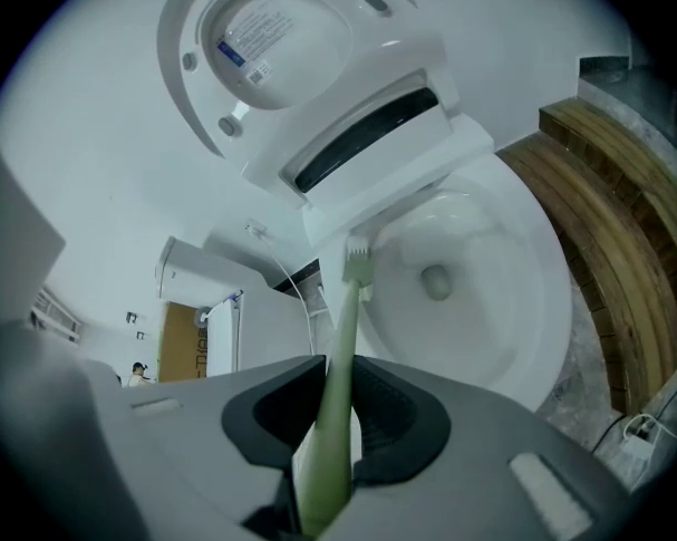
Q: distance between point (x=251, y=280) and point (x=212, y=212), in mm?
Approx. 307 millimeters
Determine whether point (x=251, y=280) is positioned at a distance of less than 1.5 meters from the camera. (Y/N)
Y
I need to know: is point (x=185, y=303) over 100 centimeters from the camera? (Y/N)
N
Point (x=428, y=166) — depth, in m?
Approx. 0.234 meters
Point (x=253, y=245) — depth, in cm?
Approx. 69.4 centimeters
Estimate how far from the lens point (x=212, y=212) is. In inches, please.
Approx. 20.2 inches
